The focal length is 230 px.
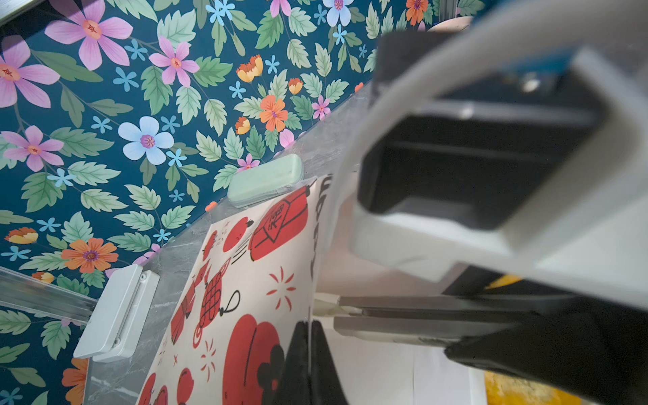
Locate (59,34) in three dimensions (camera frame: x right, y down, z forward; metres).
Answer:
(-0.365, -0.234, 0.328)

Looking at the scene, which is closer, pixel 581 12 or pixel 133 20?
pixel 581 12

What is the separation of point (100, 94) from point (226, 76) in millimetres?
213

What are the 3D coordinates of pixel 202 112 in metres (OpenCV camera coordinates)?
(-0.226, -0.181, 0.473)

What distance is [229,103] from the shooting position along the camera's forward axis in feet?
1.607

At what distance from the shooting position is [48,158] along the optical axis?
0.381 metres

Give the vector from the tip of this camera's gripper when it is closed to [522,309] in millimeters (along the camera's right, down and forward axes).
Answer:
(90, -10, 1)

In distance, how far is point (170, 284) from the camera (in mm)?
446

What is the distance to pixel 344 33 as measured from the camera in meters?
0.549

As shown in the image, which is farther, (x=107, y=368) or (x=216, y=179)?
(x=216, y=179)

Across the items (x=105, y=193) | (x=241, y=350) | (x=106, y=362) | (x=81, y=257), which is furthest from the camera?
(x=81, y=257)

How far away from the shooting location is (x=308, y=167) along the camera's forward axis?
49.4 cm

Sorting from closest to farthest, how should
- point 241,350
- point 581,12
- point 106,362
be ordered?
1. point 581,12
2. point 241,350
3. point 106,362

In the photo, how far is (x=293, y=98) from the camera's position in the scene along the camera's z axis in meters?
0.556

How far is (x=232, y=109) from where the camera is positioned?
49.7cm

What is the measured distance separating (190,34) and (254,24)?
12.1 centimetres

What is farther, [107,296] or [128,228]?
[128,228]

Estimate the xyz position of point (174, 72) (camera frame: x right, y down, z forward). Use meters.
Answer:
(-0.253, -0.231, 0.419)

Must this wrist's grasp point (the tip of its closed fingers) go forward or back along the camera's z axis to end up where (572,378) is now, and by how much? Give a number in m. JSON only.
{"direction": "back", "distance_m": 0.030}

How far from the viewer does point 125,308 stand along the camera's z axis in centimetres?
38.8

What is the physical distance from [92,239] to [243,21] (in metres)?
0.514

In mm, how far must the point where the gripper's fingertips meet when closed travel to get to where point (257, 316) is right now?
37

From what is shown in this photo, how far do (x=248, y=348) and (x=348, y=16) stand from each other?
25.73 inches

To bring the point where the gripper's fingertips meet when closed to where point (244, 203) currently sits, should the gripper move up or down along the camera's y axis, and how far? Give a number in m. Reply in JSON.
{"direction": "up", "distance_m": 0.056}

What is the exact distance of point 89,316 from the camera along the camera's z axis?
518 mm

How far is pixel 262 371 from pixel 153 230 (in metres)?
0.546

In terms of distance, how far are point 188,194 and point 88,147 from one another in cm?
18.3
